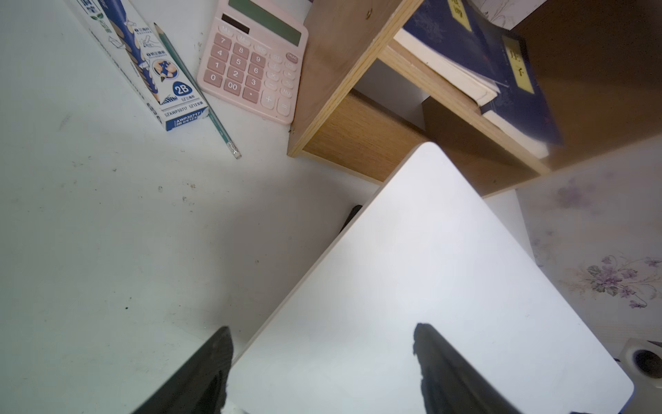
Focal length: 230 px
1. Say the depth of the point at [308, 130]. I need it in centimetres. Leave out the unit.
26.1
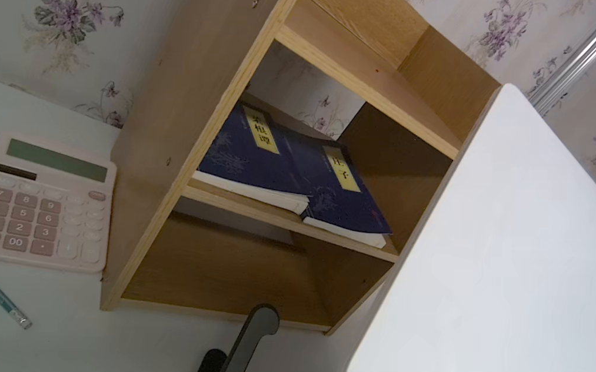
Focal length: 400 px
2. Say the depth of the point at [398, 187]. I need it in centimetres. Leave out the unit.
55.2
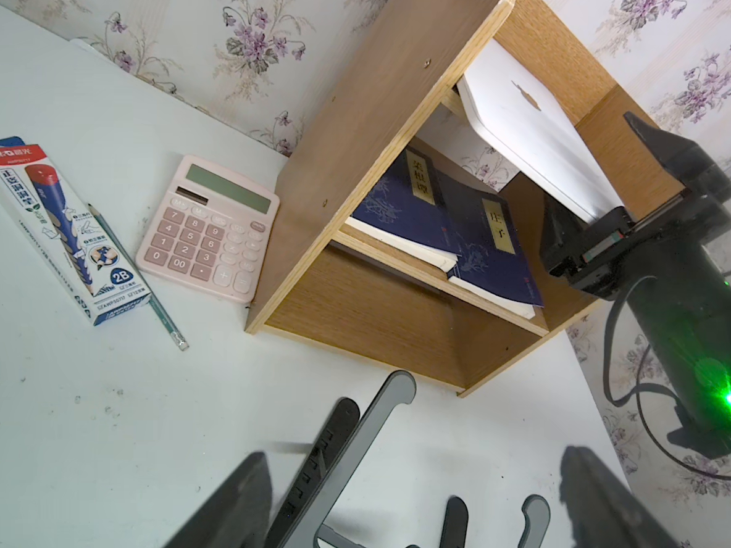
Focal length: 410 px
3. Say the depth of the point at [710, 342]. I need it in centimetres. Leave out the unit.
20.6
